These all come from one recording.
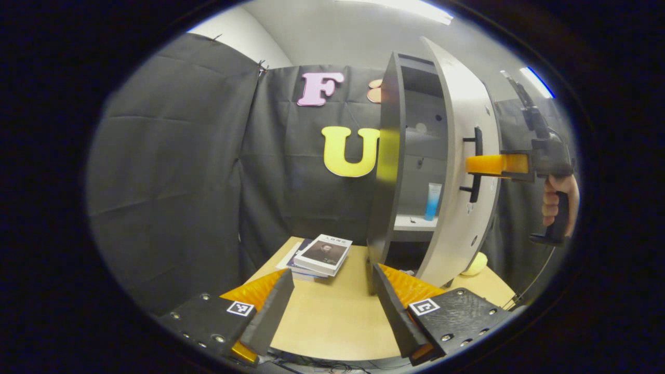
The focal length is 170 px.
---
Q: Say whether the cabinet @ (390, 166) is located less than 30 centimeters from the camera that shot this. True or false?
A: false
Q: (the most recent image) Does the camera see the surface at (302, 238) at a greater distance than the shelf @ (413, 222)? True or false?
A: true
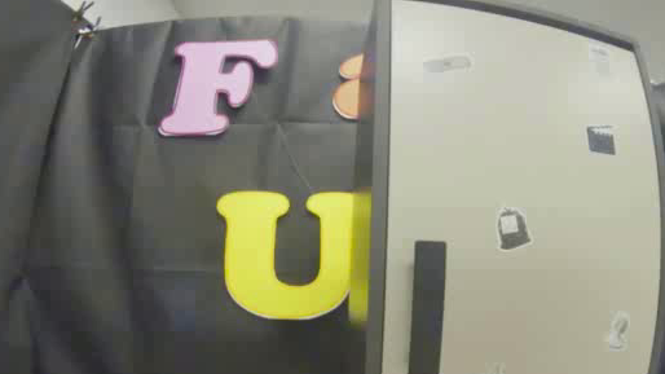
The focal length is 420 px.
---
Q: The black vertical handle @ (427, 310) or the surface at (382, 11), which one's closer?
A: the black vertical handle @ (427, 310)
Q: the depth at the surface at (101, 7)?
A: ~169.1 centimeters
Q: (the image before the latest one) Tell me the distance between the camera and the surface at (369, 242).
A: ~69.6 centimeters
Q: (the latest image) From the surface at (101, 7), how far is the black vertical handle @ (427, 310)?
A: ~221.5 centimeters
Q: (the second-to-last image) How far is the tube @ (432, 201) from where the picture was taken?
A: ~47.1 centimeters
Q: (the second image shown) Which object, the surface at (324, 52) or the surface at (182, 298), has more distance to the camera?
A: the surface at (324, 52)
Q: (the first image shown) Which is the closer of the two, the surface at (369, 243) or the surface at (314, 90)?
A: the surface at (369, 243)
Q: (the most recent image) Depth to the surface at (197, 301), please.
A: ~86.6 centimeters
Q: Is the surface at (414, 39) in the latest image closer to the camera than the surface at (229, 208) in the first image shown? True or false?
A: true
